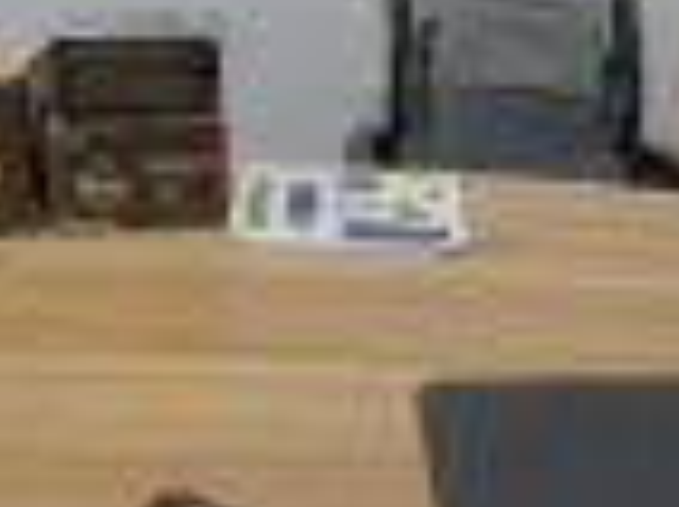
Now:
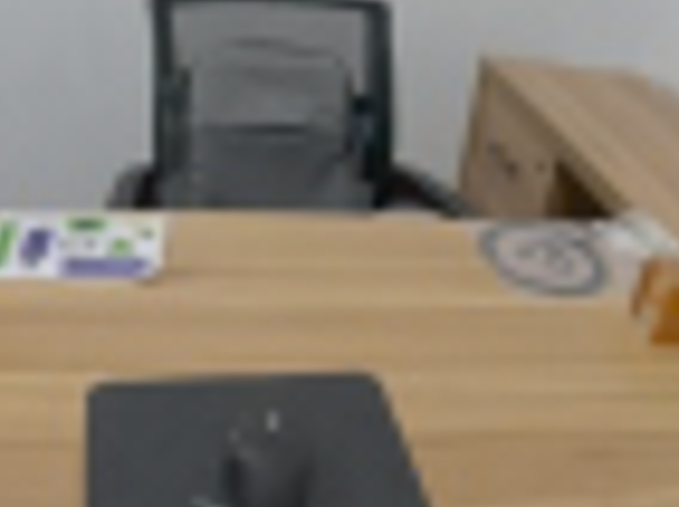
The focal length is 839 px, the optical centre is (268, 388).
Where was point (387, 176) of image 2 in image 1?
[638, 152]
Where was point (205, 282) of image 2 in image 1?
[517, 258]
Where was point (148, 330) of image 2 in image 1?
[467, 313]
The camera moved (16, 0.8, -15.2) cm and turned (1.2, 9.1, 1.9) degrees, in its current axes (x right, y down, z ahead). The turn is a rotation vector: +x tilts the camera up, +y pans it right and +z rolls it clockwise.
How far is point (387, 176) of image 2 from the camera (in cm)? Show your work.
Match in image 1: (638, 152)
Lens distortion: too large to triangulate
Estimated depth ≈ 144.7 cm
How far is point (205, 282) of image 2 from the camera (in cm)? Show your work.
Match in image 1: (517, 258)
Lens distortion: too large to triangulate
Estimated depth ≈ 84.9 cm
